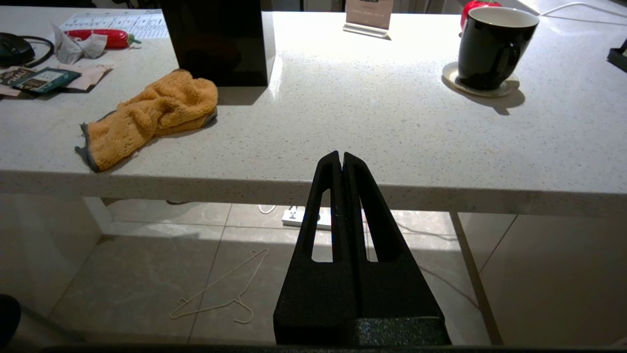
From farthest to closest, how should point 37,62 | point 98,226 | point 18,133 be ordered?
point 98,226
point 37,62
point 18,133

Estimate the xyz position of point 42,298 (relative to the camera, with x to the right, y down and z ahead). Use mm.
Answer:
(-996, 450, 1127)

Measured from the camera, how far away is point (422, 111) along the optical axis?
0.45m

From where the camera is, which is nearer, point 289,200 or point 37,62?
point 289,200

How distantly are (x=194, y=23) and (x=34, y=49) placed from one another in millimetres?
368

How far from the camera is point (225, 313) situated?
1.13m

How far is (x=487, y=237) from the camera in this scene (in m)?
1.18

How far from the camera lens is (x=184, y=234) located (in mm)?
1376

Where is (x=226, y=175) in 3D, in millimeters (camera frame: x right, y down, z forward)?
(-97, 0, 342)

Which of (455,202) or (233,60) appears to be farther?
(233,60)

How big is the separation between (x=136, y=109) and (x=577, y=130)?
55.3 centimetres

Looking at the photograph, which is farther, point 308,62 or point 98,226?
point 98,226

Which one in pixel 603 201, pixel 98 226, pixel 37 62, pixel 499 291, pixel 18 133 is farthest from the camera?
pixel 98 226

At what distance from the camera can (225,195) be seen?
1.146 ft

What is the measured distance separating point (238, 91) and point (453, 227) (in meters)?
1.23

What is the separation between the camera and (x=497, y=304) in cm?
108.5

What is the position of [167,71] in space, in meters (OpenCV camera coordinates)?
(-0.251, -0.174, 0.531)

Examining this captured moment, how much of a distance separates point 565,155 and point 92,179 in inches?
21.57

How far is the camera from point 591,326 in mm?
677

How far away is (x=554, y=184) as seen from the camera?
1.118 feet

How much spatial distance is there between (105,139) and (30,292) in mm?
1145

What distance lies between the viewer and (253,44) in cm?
45.2

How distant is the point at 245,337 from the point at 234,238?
1.390ft
